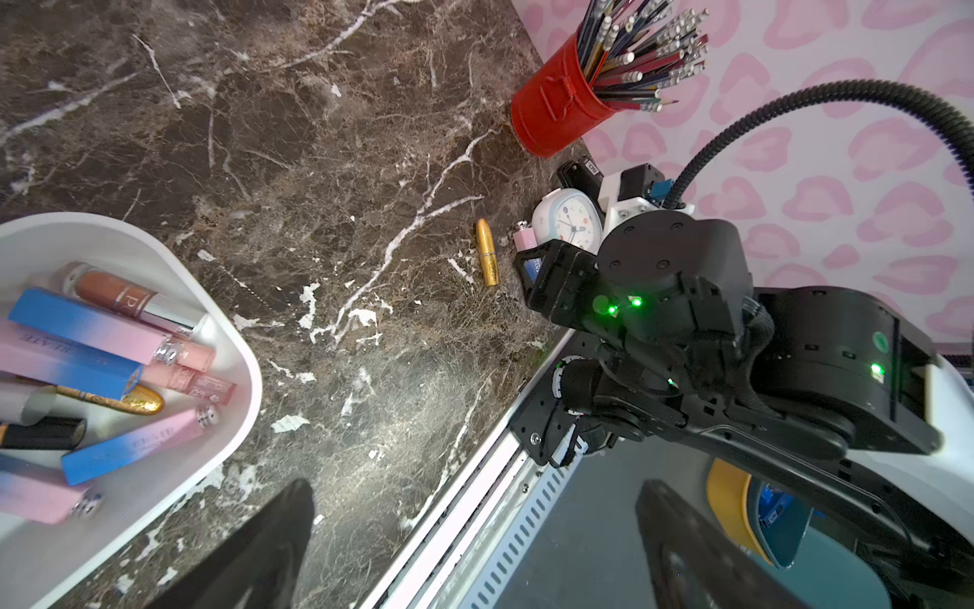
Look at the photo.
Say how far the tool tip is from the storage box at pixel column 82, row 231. 27 centimetres.
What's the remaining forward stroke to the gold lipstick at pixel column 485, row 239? 32 centimetres.
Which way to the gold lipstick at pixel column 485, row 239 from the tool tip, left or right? Right.
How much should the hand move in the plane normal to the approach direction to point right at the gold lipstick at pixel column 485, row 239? 1 centimetre to the right; 3 centimetres down.
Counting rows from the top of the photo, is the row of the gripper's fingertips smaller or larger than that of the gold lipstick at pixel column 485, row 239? The row number is larger for the gripper's fingertips.
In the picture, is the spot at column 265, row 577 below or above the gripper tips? The spot at column 265, row 577 appears below the gripper tips in the picture.
